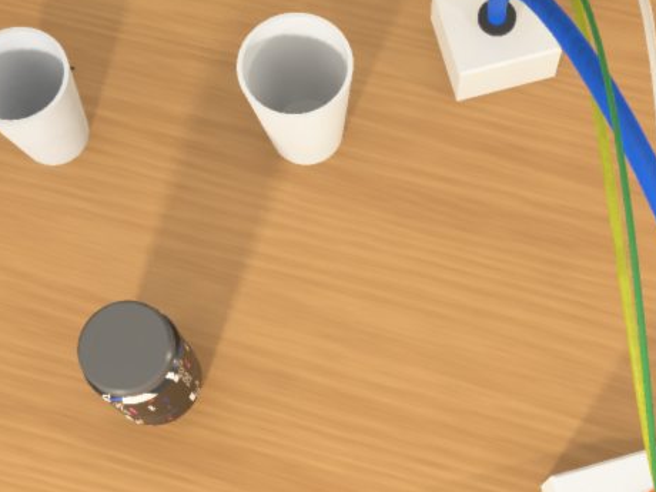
Q: In the actual world, the cup at x=298, y=82 is how far from the jar at x=139, y=362? Reply in plain English.
A: The 3D distance between the cup at x=298, y=82 and the jar at x=139, y=362 comes to 24.3 cm.
Q: the jar at x=139, y=362 vs the cup at x=298, y=82, which is further away
Reply in plain English.
A: Between the jar at x=139, y=362 and the cup at x=298, y=82, the one lying at greater depth is the cup.
Q: Depth estimate for pixel x=231, y=401, please. Reply in plain English.
A: The depth of pixel x=231, y=401 is 85.6 cm.
